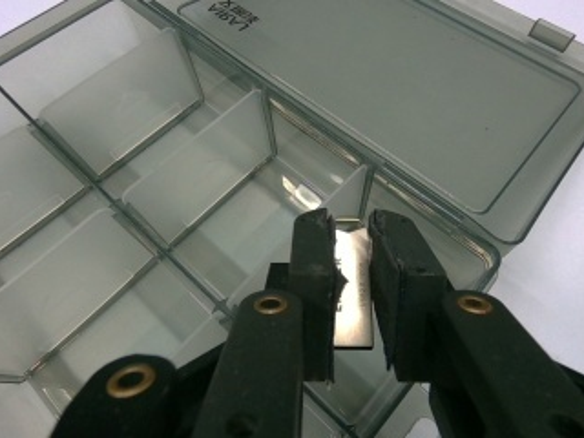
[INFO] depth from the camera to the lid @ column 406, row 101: 184 millimetres
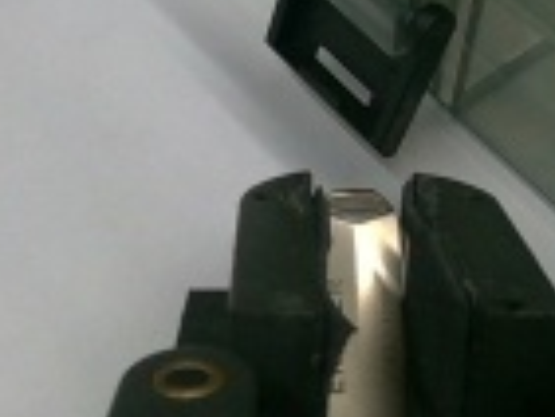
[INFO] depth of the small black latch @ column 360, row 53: 115 millimetres
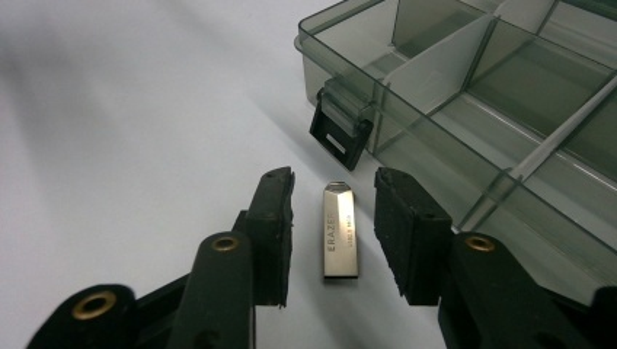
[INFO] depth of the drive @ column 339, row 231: 118 millimetres
